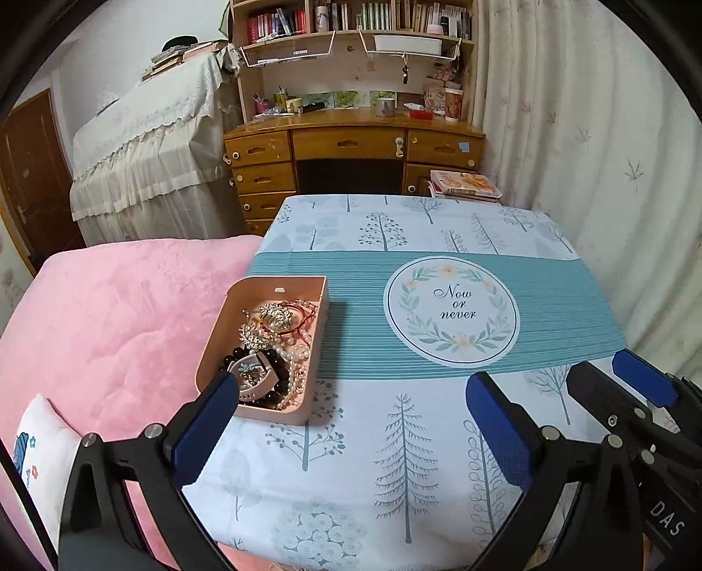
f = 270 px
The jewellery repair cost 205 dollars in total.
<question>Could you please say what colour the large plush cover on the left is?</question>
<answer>The plush cover is pink.</answer>
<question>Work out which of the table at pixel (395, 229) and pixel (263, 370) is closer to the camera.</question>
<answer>pixel (263, 370)</answer>
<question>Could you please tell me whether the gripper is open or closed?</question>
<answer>Open</answer>
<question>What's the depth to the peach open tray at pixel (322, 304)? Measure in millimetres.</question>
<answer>327</answer>
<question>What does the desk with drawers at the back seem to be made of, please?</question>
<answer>Wood</answer>
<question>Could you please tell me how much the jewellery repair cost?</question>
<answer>205 dollars</answer>
